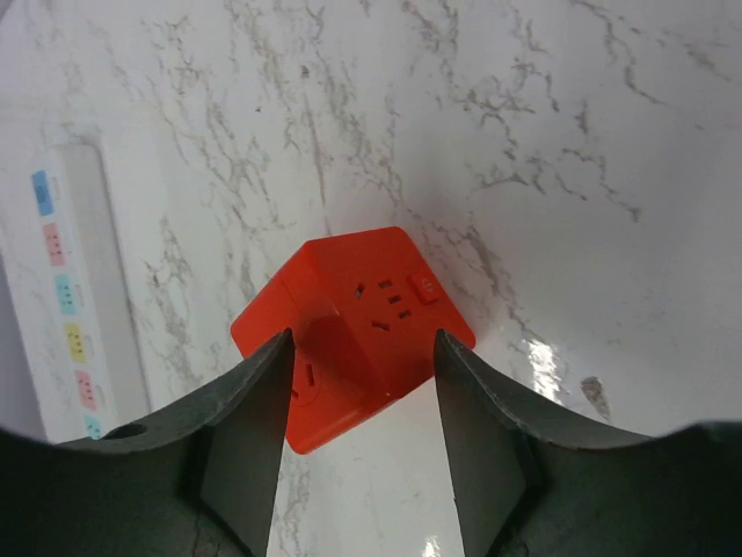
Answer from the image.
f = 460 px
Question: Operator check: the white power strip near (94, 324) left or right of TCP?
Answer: Left

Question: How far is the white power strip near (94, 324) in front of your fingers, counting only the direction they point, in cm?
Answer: 12.5 centimetres

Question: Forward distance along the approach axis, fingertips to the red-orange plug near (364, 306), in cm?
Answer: 0.8 centimetres

